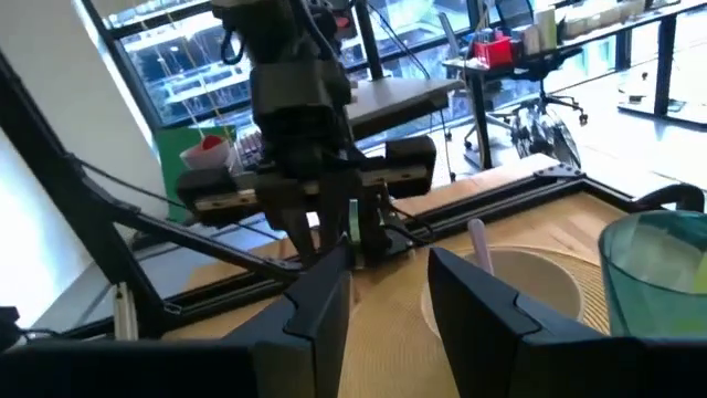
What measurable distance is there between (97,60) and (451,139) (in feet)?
9.923

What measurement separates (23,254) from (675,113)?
489.9 centimetres

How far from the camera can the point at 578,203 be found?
57.6 centimetres

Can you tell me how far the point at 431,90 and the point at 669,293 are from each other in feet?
2.680

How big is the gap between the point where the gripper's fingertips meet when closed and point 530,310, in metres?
0.048

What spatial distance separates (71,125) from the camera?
9.107 ft

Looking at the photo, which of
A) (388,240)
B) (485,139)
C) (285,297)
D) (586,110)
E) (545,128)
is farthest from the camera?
(586,110)

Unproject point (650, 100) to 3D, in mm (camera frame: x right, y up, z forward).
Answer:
(2387, 820, 2900)

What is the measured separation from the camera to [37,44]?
101.60 inches

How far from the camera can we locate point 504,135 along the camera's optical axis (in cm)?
298.2

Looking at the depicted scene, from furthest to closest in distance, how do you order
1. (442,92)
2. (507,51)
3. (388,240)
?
(507,51), (442,92), (388,240)

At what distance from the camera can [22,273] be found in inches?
99.93

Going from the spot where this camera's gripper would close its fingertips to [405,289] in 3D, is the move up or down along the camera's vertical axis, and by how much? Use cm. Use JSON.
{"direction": "down", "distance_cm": 10.7}

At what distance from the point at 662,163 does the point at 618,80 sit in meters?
1.660

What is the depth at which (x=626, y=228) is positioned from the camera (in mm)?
263

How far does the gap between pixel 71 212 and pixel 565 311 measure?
1.919ft

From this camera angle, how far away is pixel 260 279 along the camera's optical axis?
611 mm

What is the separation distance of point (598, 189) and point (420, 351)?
0.402 m

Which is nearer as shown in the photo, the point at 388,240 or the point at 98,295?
the point at 388,240

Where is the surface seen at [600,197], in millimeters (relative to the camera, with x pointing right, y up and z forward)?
(387, 5, 568)

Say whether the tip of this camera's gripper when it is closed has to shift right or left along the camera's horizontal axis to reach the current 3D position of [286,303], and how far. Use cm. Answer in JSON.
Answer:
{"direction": "left", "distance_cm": 2.5}

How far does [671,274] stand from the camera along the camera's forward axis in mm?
253

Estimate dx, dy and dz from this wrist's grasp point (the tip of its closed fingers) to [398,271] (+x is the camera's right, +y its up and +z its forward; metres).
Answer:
(0.050, -0.090, 0.435)

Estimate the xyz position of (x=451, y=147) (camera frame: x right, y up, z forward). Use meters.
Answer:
(0.846, 0.480, 3.269)

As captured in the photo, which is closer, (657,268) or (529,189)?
(657,268)

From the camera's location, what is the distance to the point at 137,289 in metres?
0.523

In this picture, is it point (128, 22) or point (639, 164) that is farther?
point (128, 22)
